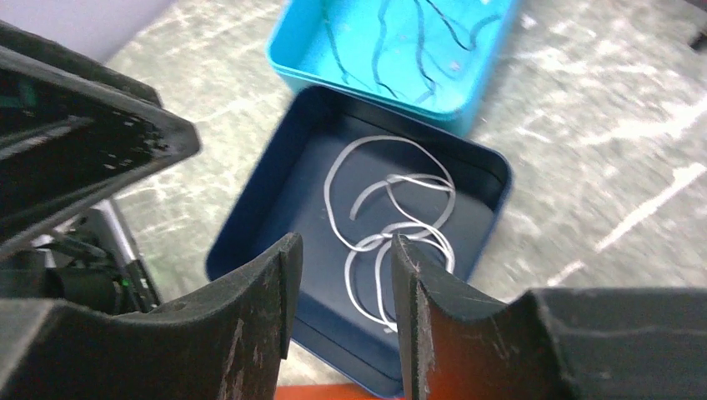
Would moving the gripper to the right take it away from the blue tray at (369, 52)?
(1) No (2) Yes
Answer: 1
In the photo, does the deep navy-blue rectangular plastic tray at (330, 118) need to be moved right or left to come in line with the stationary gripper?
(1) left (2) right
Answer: 2
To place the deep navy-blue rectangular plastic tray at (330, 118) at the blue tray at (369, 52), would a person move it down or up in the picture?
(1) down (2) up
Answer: 2
